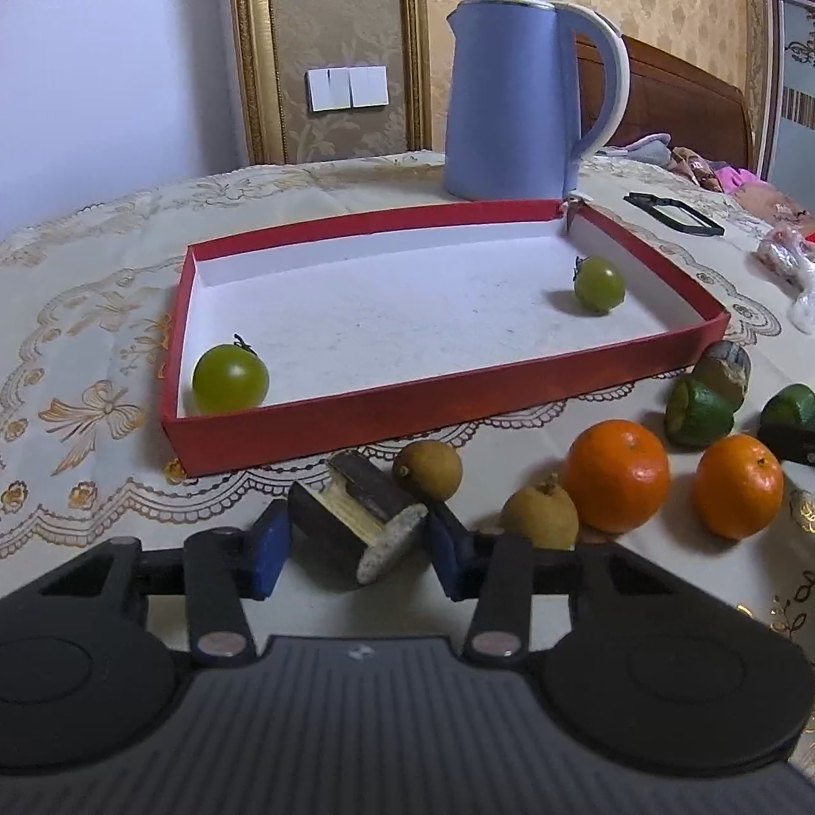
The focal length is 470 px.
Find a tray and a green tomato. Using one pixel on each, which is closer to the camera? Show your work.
Tray: pixel (392, 323), depth ≈ 27.0 cm
Green tomato: pixel (232, 377), depth ≈ 19.6 cm
Comparison: 19.6 < 27.0
Closer: green tomato
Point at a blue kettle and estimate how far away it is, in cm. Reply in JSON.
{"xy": [514, 142], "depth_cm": 39.5}
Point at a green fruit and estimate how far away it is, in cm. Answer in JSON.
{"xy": [699, 416], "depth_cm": 17.2}
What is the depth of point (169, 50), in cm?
66.7
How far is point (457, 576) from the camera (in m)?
0.102
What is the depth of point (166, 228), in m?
0.432
